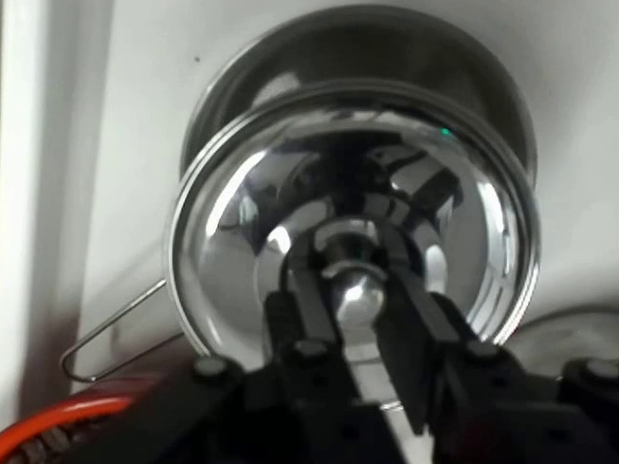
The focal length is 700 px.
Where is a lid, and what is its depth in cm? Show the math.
Pixel: (351, 148)
Edge pixels: (170, 238), (532, 199)
Size in the image = √((532 - 170)² + (238 - 199)²) = 364 px
Real size ≈ 9.2 cm
Distance = focal length × real size / size in the image = 700 × 9.2 / 364 = 17.7 cm
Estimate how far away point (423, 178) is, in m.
0.173
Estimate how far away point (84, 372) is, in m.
0.260
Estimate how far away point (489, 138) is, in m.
0.170
